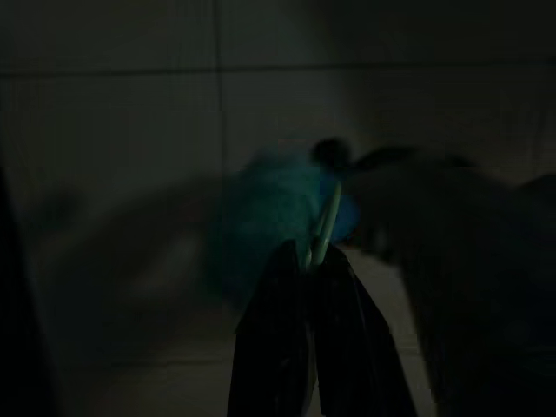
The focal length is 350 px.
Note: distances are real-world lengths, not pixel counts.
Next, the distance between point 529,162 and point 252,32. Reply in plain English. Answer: About 508 mm, straight-line.
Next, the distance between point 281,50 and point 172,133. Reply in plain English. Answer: About 219 mm, straight-line.
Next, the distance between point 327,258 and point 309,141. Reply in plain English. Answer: About 500 mm, straight-line.
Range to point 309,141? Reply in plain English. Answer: I'd estimate 574 mm.
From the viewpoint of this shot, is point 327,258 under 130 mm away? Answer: yes
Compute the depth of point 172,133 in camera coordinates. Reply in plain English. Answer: Close to 570 mm.
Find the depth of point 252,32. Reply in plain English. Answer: Maybe 536 mm.
